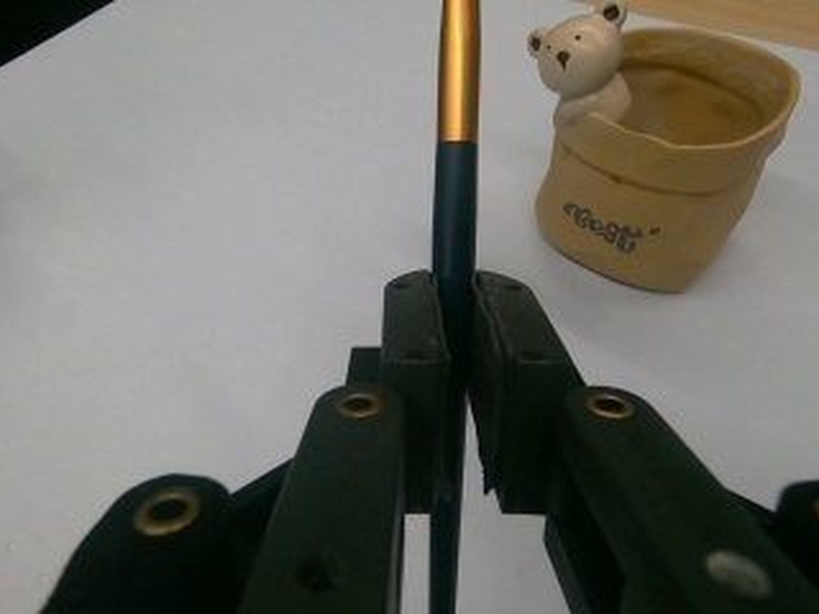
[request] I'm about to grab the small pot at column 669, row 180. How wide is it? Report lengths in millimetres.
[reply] Approximately 68 mm.
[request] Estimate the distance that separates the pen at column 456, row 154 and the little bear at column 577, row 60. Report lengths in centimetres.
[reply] My estimate is 11.9 cm.
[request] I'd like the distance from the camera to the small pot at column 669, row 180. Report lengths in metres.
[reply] 0.184 m.
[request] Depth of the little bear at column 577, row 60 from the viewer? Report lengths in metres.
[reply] The depth is 0.179 m.
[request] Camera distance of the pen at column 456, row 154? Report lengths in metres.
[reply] Close to 0.086 m.
